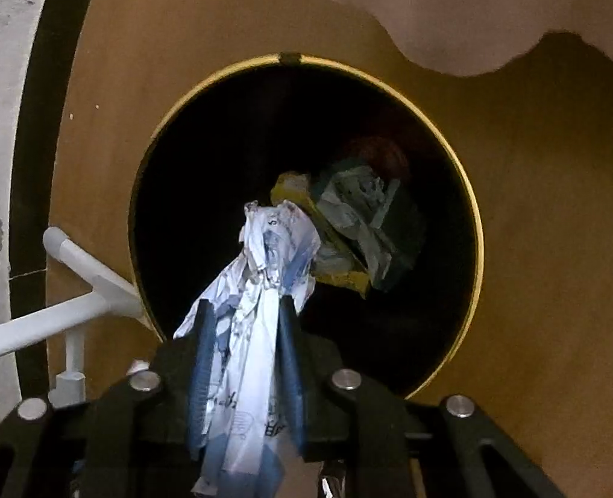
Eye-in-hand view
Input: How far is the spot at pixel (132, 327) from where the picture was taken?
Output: 66.1 cm
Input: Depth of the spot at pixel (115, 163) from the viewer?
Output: 58.7 cm
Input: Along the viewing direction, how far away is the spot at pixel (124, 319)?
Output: 66.2 cm
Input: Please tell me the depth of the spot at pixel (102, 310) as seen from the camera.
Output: 59.0 cm
